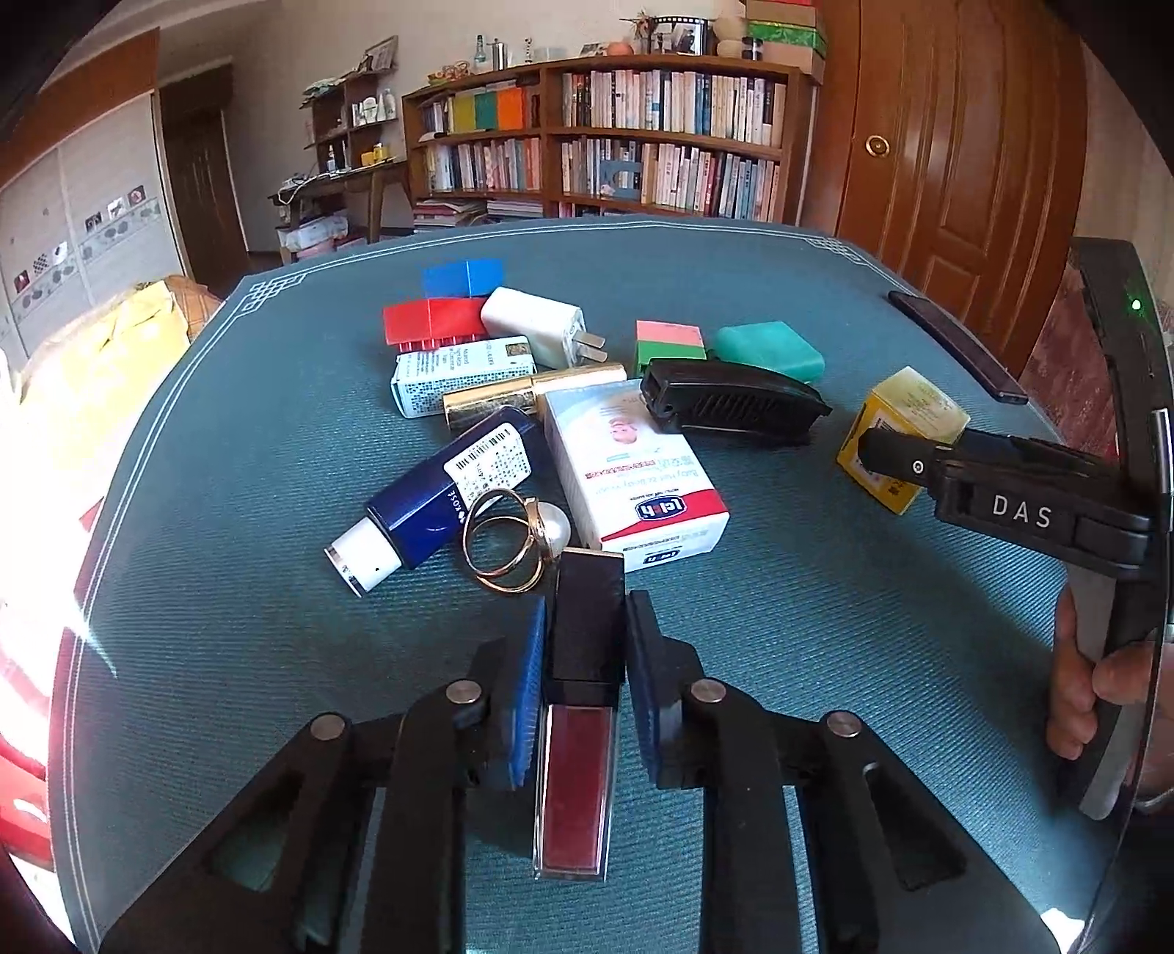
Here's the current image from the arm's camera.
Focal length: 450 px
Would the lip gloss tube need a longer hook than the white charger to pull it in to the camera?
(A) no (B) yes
A
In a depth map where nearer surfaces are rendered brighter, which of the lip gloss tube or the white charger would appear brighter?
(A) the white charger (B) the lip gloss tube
B
